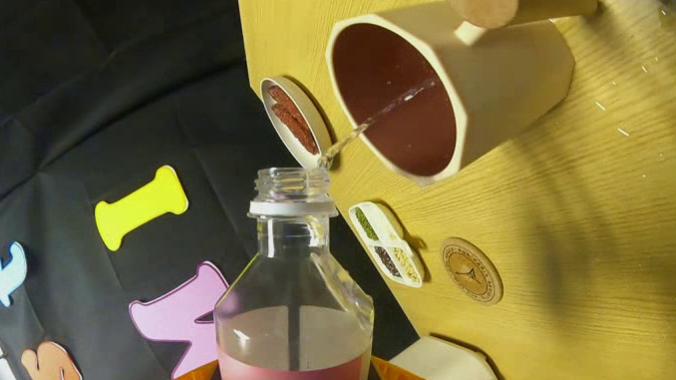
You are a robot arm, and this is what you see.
Which object, the bottle at 293,336 or the cup at 451,82, has more distance to the camera?
Answer: the bottle
the round coaster at 472,270 or the point at 88,335 nearer to camera
Answer: the round coaster at 472,270
What's the distance between the point at 116,363 and the bottle at 293,336? Round it.
Answer: 37 inches
From where the camera sits, does the point at 363,76 lie nearer than the point at 555,212?
Answer: yes
How far is the point at 118,150 from me, looking through this camera? Round it.
Answer: 34 inches
Tell me the distance between the camera and the point at 315,216. Round it.
Answer: 4 inches
Which object, the point at 116,363 or the point at 421,215, has more distance to the camera?
Answer: the point at 116,363
